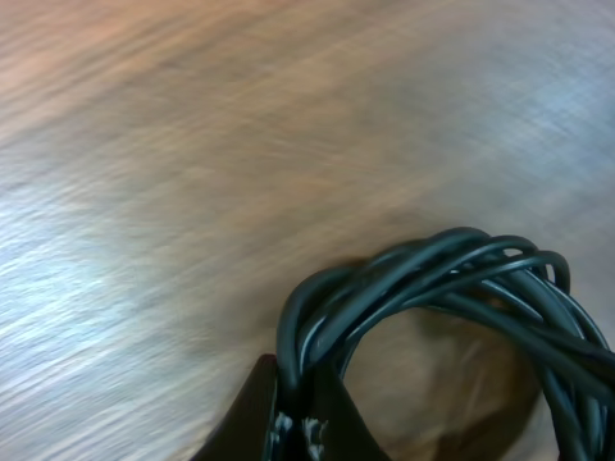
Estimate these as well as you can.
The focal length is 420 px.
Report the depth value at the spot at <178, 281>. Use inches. 4.5 in.
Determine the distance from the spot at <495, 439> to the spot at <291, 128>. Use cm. 10.7 cm.
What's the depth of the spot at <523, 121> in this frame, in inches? 4.8 in.
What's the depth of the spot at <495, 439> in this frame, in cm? 12.1 cm.
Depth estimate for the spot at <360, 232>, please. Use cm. 11.8 cm.
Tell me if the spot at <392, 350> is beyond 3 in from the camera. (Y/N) Y.
